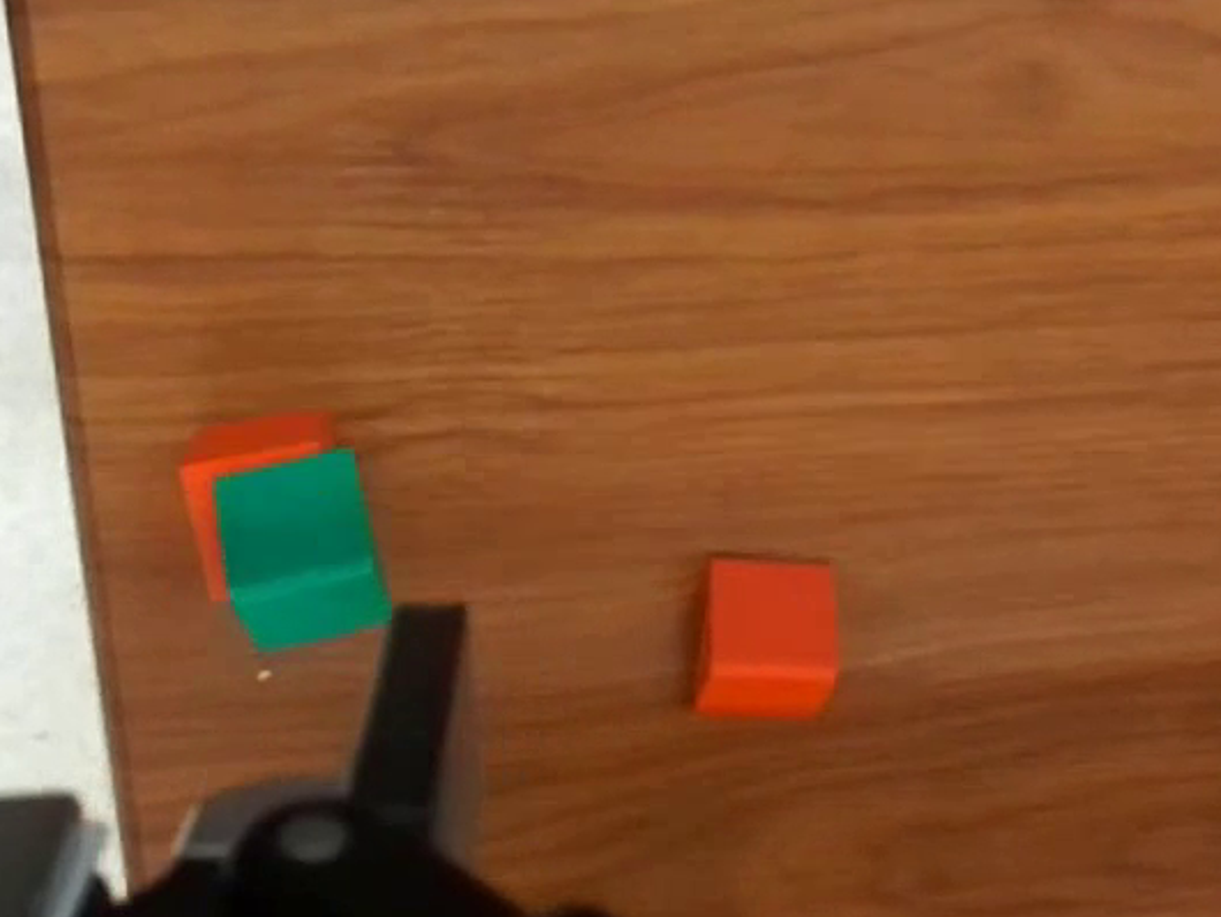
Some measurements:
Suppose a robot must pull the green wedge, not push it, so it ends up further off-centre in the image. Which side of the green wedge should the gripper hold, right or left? left
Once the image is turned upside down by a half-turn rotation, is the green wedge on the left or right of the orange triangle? right
